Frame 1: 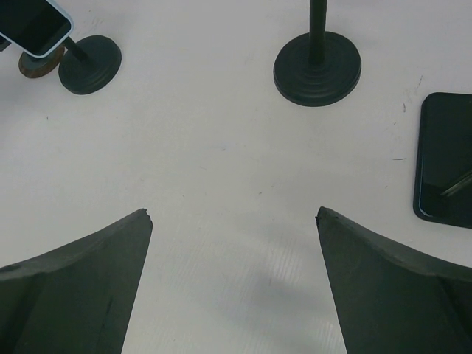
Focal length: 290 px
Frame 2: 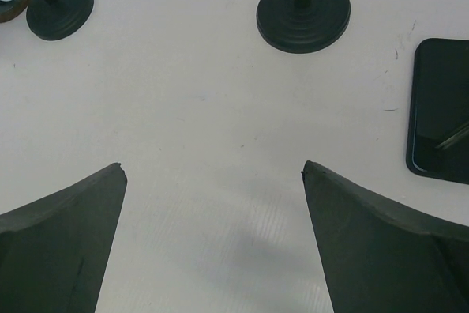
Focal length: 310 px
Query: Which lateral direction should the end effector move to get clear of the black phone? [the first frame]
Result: left
